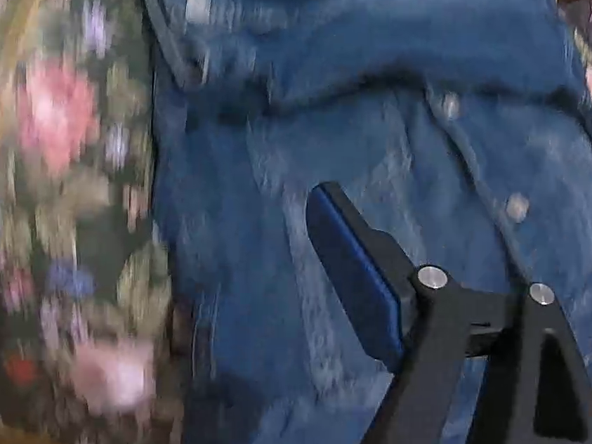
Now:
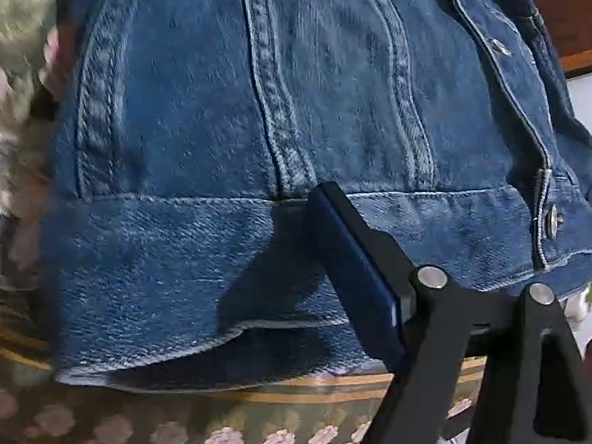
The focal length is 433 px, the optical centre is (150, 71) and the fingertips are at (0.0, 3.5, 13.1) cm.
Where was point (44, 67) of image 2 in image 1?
[174, 332]
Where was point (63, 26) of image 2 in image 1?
[179, 309]
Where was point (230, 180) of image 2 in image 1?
[289, 390]
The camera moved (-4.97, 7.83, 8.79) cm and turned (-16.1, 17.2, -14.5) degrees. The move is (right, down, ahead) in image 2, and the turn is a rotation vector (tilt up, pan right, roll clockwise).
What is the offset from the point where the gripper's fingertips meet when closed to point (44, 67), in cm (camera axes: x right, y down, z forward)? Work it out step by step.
In image 1: (174, 332)
Lens distortion: too large to triangulate
Estimated depth ≈ 14.6 cm
Right of the camera = (x − centre x) × depth ÷ focal length = (44 − 150) × 14.6 ÷ 433 = -3.6 cm
Down from the camera = (y − centre y) × depth ÷ focal length = (67 − 71) × 14.6 ÷ 433 = -0.1 cm
From the fingertips = (right, down, depth) − fingertips = (-3.6, -0.1, 14.6) − (0.0, 3.5, 13.1) = (-3.6, -3.6, 1.5) cm
Would the fingertips close on that exact spot? no
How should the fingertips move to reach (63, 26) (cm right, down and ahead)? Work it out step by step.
In image 1: (179, 309)
Lens distortion: too large to triangulate
Estimated depth ≈ 15.0 cm
Right of the camera = (x − centre x) × depth ÷ focal length = (63 − 150) × 15.0 ÷ 433 = -3.0 cm
Down from the camera = (y − centre y) × depth ÷ focal length = (26 − 71) × 15.0 ÷ 433 = -1.6 cm
From the fingertips = (right, down, depth) − fingertips = (-3.0, -1.6, 15.0) − (0.0, 3.5, 13.1) = (-3.0, -5.1, 1.9) cm
Would the fingertips close on that exact spot? no
